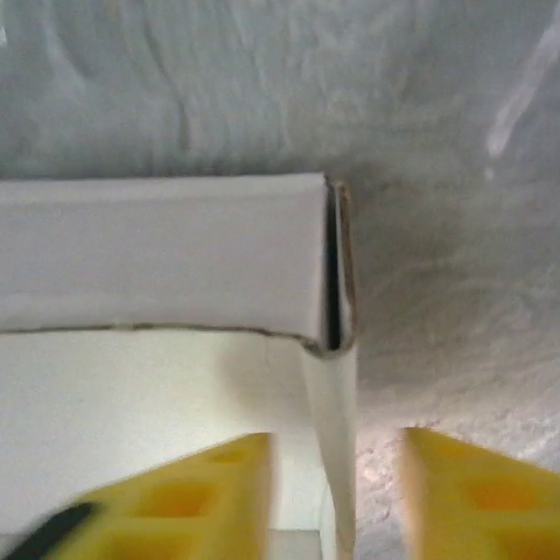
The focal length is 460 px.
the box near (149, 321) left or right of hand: Left.
